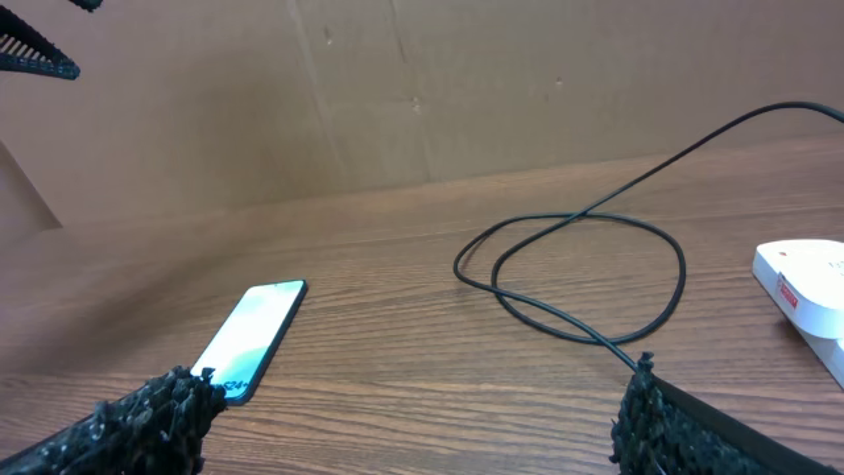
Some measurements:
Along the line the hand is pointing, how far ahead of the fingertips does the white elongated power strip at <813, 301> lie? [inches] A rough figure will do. ~5 inches
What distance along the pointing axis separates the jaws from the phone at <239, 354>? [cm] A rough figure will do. ~24 centimetres
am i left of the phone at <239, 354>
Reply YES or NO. NO
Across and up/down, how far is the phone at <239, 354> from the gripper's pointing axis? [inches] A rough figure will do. 7 inches to the left, 8 inches down
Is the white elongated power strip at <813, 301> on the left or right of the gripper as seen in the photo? Right
